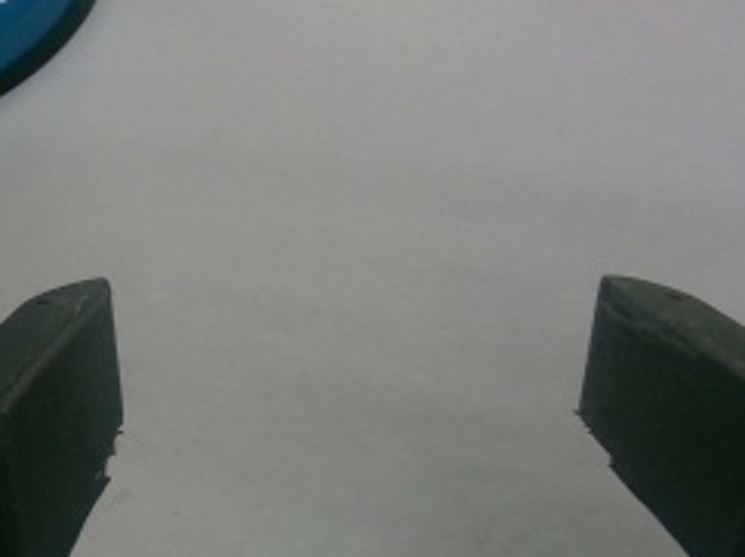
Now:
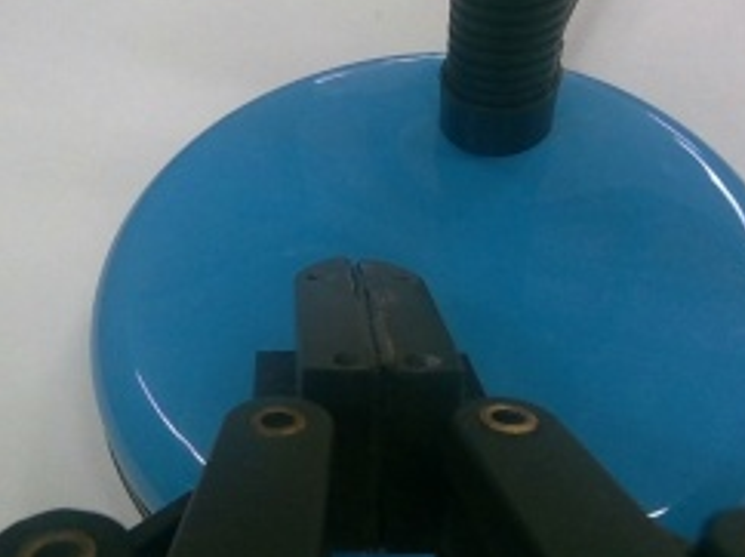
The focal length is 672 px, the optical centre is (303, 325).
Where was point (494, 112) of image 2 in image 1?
out of view
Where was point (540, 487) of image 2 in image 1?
on the gripper
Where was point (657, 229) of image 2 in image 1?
out of view
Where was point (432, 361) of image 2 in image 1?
on the gripper
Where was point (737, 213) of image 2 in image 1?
out of view
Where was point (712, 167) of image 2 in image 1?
out of view
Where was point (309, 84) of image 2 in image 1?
out of view
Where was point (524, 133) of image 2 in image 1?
out of view
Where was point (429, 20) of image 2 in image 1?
out of view
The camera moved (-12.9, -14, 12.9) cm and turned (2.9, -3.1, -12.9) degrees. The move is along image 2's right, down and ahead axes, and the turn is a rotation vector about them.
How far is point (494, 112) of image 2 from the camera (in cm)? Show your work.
Same point in image 1: out of view, so can't triangulate
Depth by eye ≈ 13.9 cm
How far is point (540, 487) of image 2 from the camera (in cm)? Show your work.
Same point in image 1: it moves with the camera, so can't triangulate
Depth by eye ≈ 6.2 cm
